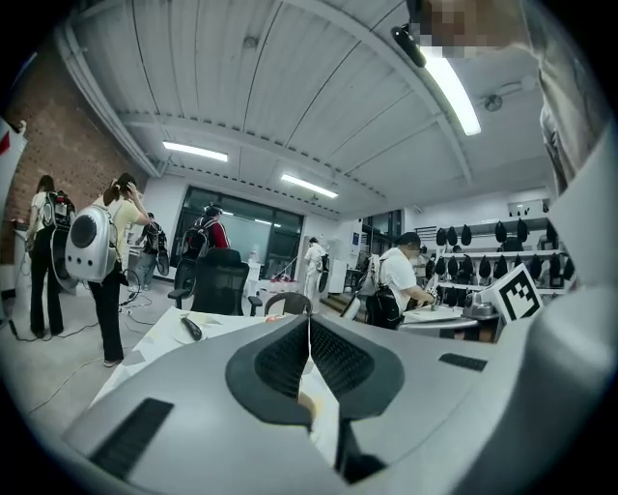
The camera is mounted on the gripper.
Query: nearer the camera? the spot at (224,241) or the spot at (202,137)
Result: spot at (224,241)
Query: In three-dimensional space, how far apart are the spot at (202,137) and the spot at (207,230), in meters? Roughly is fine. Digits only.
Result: 1.9
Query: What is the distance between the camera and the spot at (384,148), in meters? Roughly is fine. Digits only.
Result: 1.9
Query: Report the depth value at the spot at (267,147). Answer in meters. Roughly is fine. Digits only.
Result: 2.1
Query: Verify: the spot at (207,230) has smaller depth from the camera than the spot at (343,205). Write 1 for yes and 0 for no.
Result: 1
